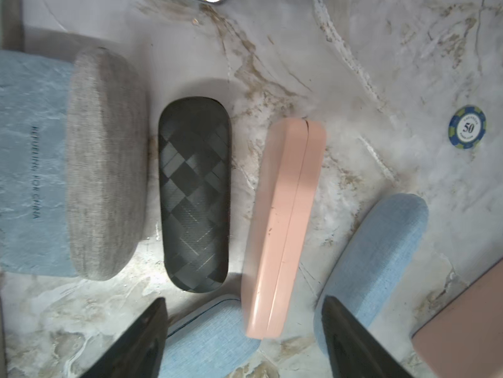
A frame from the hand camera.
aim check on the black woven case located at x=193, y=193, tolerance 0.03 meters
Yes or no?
No
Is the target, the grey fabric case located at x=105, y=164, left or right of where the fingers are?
left
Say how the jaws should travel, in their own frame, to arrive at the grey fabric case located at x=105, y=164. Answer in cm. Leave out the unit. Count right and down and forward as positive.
-9.4, -3.9, 6.8
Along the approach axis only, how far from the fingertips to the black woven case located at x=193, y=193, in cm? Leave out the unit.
8.7
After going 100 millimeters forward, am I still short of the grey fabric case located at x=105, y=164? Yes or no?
No
